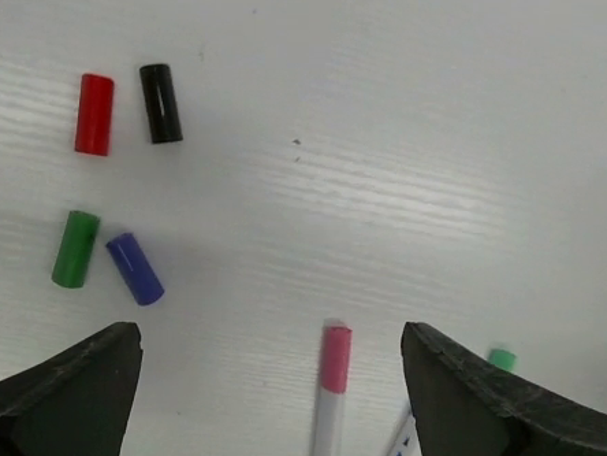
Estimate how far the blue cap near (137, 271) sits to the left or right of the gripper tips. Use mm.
left by 58 millimetres
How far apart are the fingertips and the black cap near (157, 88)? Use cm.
about 11.7 centimetres
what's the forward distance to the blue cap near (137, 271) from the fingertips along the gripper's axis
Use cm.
about 5.9 centimetres
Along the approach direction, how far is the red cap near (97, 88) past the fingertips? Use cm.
about 10.2 centimetres
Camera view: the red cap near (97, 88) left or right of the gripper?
left
